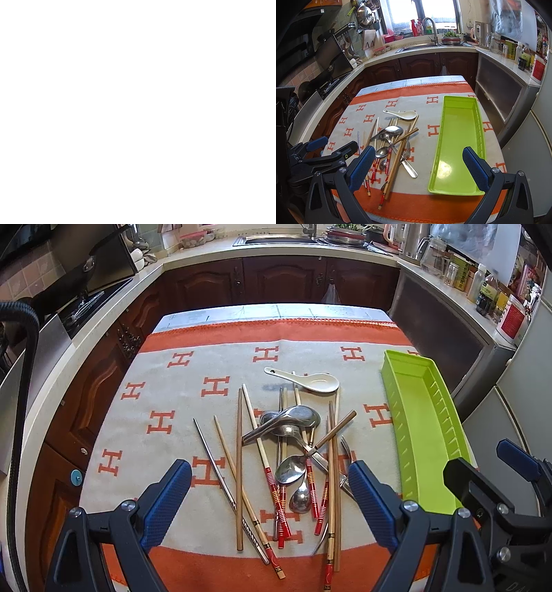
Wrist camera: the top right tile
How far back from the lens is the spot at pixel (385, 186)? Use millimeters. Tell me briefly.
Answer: The distance between the lens and the spot at pixel (385, 186) is 207 mm.
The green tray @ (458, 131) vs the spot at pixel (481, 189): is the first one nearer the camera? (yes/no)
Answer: No.
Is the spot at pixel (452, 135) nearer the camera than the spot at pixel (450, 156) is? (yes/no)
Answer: No.
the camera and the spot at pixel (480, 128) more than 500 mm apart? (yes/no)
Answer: No.
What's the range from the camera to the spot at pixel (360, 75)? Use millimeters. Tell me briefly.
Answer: The spot at pixel (360, 75) is at a depth of 804 mm.
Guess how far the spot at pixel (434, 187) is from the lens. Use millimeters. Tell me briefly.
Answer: Looking through the camera, the spot at pixel (434, 187) is about 205 mm away.
